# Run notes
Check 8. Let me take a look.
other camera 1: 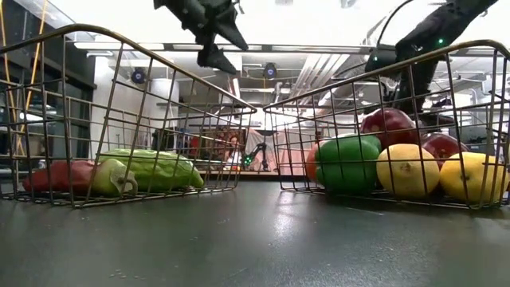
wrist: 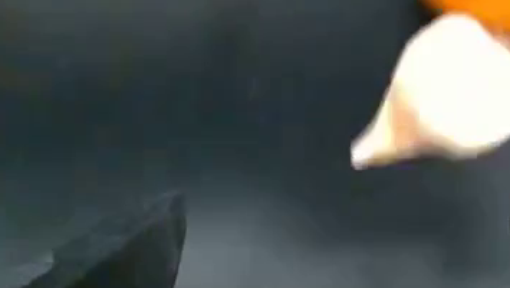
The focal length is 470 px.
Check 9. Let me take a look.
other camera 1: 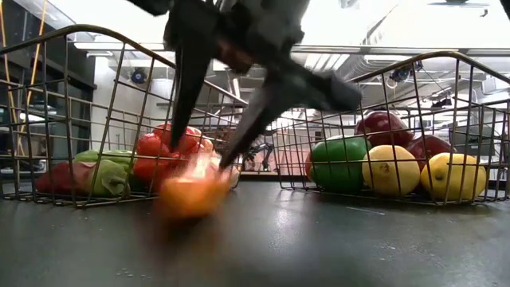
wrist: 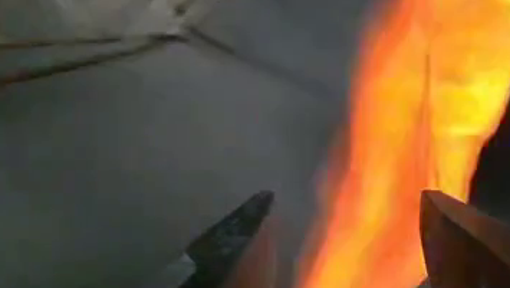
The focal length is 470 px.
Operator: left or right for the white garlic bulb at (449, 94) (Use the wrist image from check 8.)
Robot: right
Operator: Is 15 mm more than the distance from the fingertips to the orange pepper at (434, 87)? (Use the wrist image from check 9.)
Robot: no
